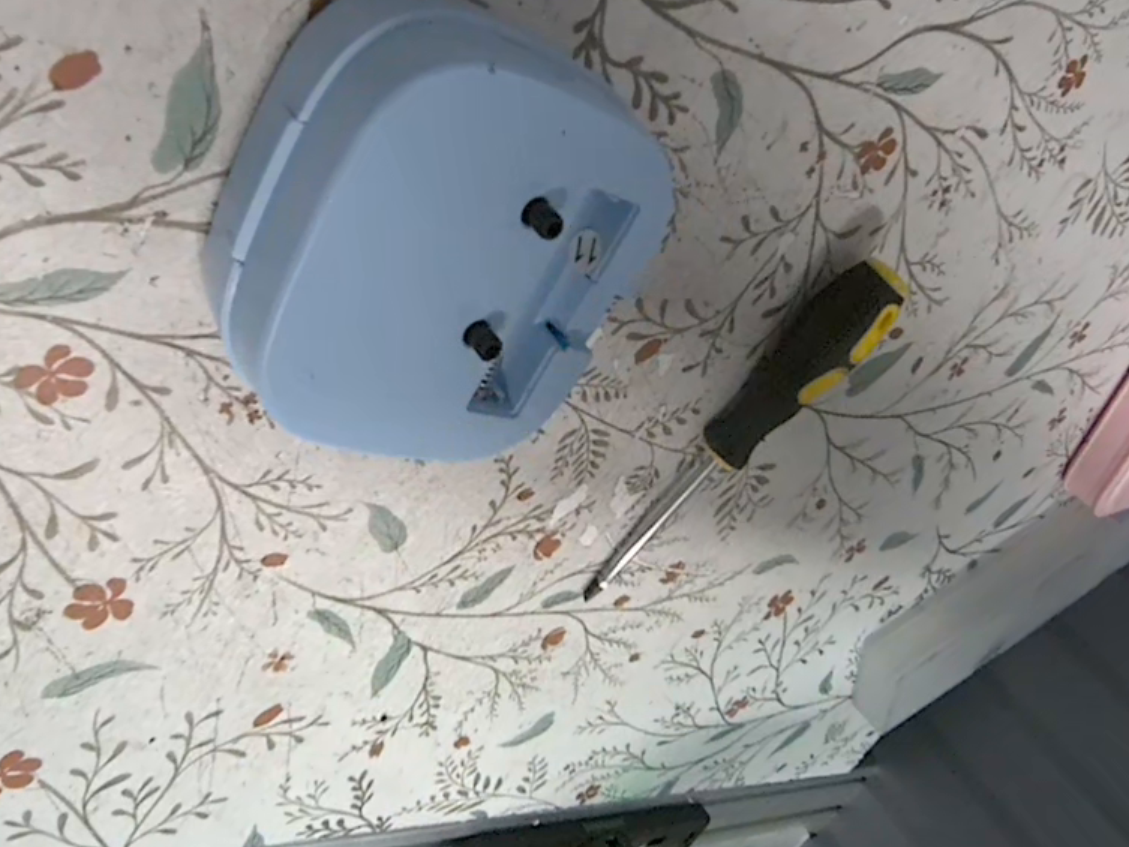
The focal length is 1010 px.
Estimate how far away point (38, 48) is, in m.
0.182
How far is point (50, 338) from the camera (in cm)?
21.5
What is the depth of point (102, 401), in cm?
23.1
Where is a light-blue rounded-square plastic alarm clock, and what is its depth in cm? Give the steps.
Position in the image: (446, 201)
Endpoints: (321, 442), (530, 37)
Size in the image = √((530 - 321)² + (442 - 37)²) = 456 px
Actual size ≈ 8.9 cm
Depth = focal length × actual size / size in the image = 1010 × 8.9 / 456 = 19.7 cm
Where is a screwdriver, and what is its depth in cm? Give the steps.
Position in the image: (846, 320)
Endpoints: (601, 564), (894, 272)
Size in the image = √((894 - 601)² + (564 - 272)²) = 414 px
Actual size ≈ 14.1 cm
Depth = focal length × actual size / size in the image = 1010 × 14.1 / 414 = 34.4 cm
